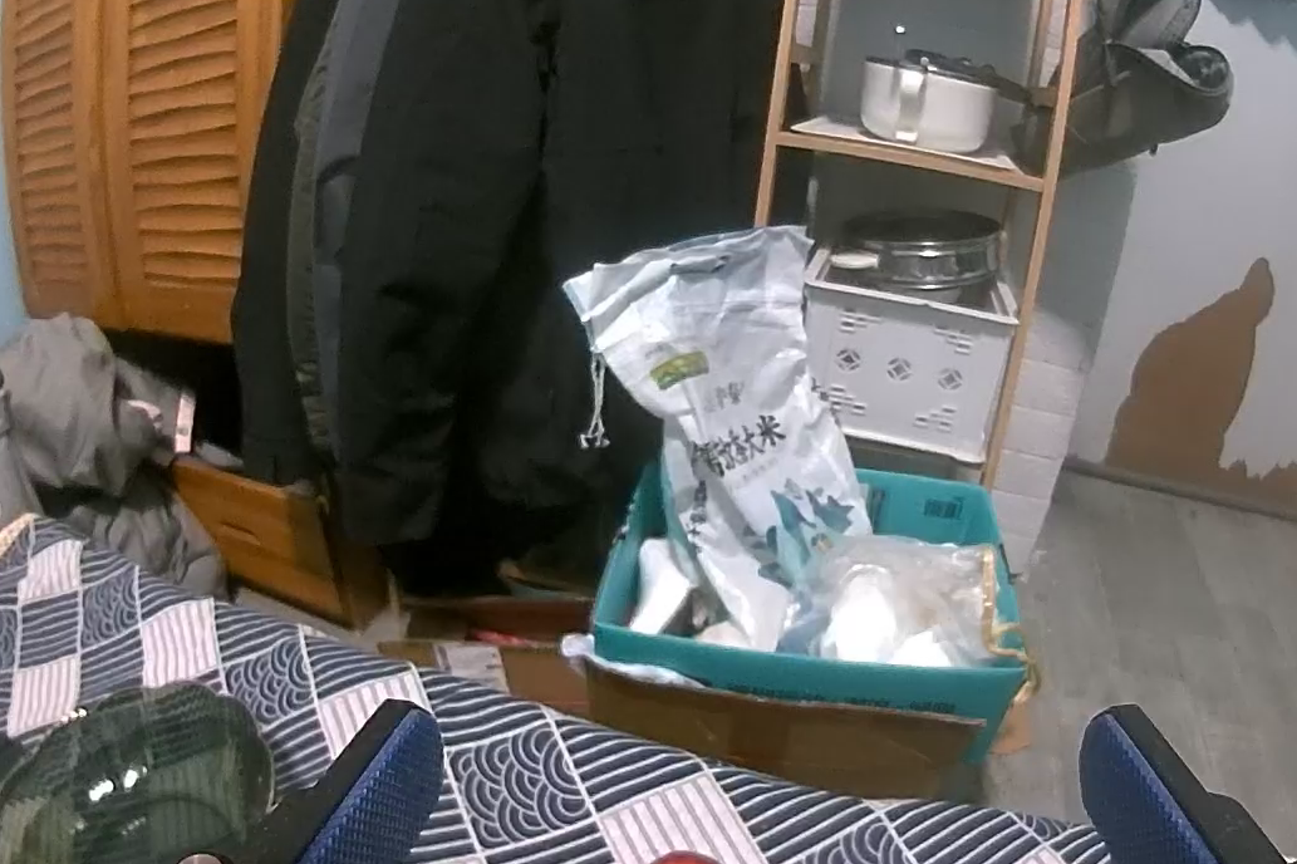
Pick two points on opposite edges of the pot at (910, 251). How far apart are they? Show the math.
Actual size ≈ 19.0 cm
Edge pixels: (843, 234), (1000, 266)
Size in the image = √((1000 - 843)² + (266 - 234)²) = 160 px
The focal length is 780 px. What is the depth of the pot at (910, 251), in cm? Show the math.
Depth = focal length × actual size / size in the image = 780 × 19.0 / 160 = 92.6 cm
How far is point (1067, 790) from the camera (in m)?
0.932
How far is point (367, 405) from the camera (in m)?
0.634
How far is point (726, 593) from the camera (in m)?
0.649
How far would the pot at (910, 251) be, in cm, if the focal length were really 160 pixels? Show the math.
Depth = focal length × actual size / size in the image = 160 × 19.0 / 160 = 19.0 cm
